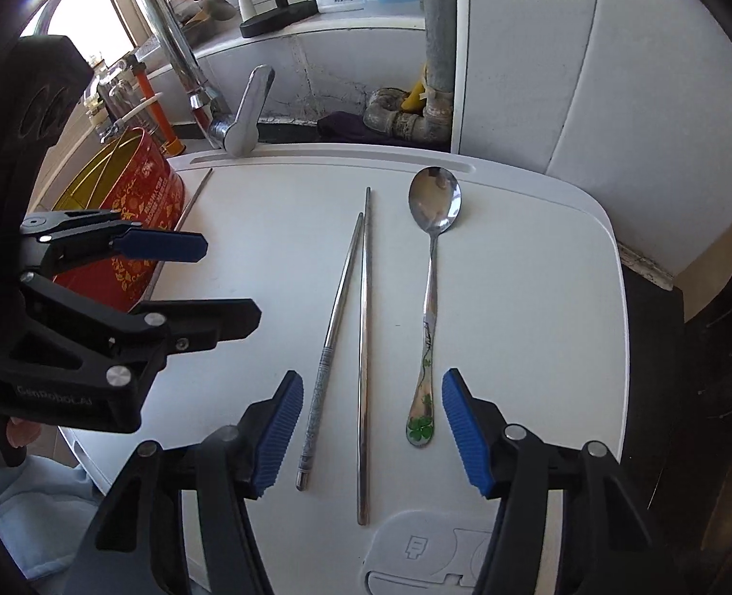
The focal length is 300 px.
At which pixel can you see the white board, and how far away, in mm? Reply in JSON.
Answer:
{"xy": [540, 278], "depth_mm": 166}

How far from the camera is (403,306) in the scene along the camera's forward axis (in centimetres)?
17.2

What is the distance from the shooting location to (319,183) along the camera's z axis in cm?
23.0

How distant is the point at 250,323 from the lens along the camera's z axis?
0.114 metres

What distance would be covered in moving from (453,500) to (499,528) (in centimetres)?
9.6

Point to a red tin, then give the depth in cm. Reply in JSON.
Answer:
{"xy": [131, 206], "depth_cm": 17.9}

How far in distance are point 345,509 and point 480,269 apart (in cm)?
16.2

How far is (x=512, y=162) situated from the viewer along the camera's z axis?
22.3 centimetres

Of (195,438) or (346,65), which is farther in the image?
(346,65)

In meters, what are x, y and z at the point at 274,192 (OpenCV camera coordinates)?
(-0.079, -0.090, 0.234)

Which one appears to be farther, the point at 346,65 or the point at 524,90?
the point at 346,65

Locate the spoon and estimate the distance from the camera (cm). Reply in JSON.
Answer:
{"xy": [430, 289], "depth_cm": 17.4}

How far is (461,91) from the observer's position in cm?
19.0

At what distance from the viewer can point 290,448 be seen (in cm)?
14.4

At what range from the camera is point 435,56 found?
0.180 m

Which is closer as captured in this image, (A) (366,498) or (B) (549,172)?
(A) (366,498)

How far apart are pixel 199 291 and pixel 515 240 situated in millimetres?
234

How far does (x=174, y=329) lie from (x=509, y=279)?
17.8cm

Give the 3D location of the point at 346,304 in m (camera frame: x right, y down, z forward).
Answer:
(-0.012, 0.004, 0.178)

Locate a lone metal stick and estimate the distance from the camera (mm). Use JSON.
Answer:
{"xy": [191, 202], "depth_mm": 251}

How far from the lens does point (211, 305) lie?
0.098 metres
